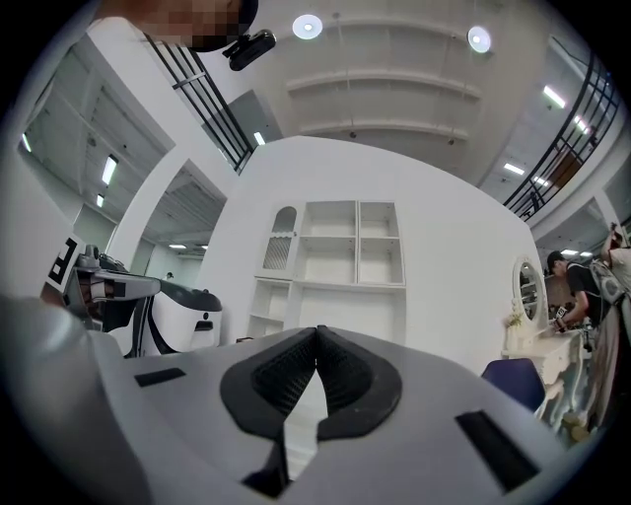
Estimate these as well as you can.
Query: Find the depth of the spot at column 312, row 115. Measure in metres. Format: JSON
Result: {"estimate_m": 3.617}
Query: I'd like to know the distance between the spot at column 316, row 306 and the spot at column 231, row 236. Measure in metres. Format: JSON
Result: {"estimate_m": 1.177}
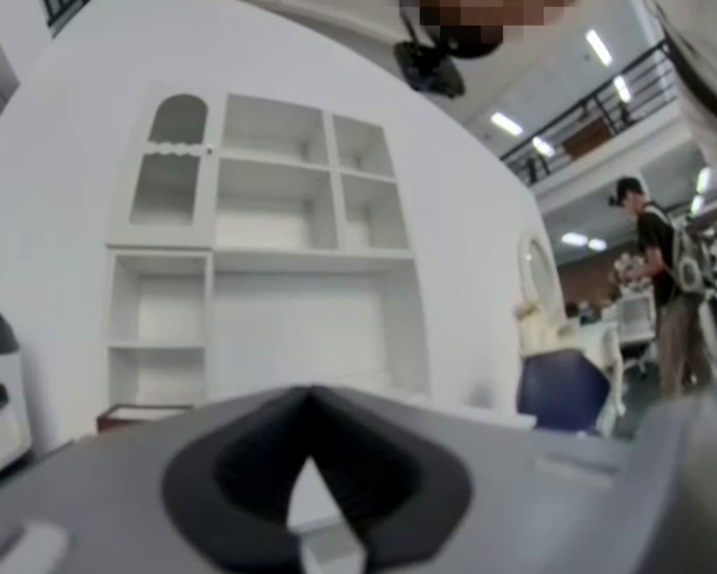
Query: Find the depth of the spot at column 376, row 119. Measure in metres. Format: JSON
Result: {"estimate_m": 1.336}
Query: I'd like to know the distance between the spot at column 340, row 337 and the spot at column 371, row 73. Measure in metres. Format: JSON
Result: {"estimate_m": 1.773}
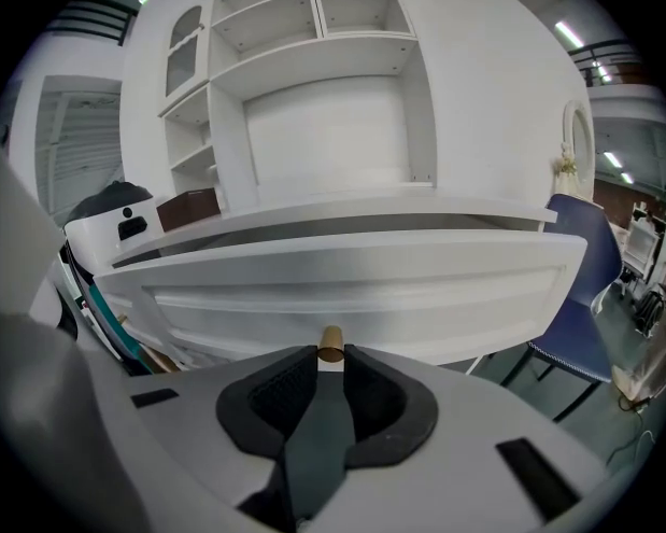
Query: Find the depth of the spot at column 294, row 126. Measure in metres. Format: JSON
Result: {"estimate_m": 0.541}
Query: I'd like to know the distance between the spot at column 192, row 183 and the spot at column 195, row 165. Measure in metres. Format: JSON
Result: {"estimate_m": 0.085}
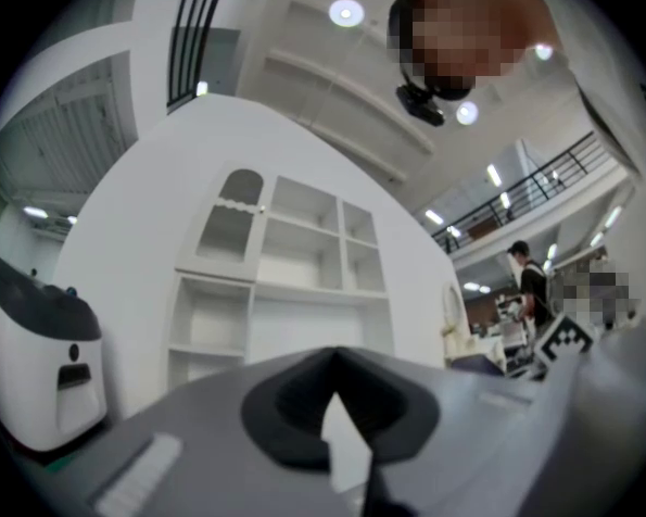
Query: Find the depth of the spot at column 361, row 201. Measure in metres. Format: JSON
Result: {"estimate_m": 1.516}
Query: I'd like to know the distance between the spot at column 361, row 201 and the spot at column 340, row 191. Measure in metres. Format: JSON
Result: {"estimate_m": 0.236}
